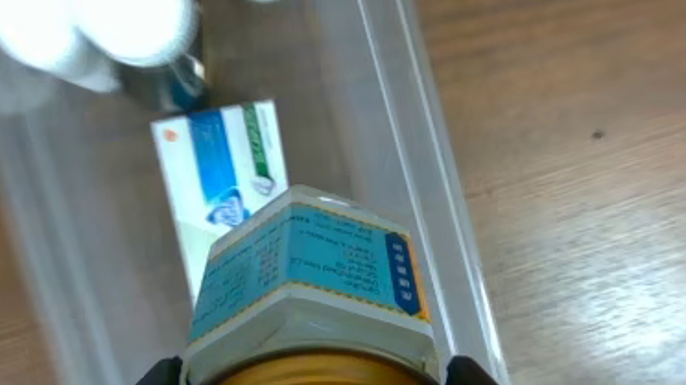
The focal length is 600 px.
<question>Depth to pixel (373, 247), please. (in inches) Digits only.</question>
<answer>4.1</answer>
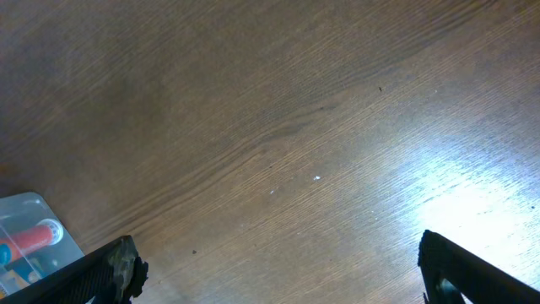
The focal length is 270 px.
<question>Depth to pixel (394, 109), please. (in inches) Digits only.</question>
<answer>12.2</answer>
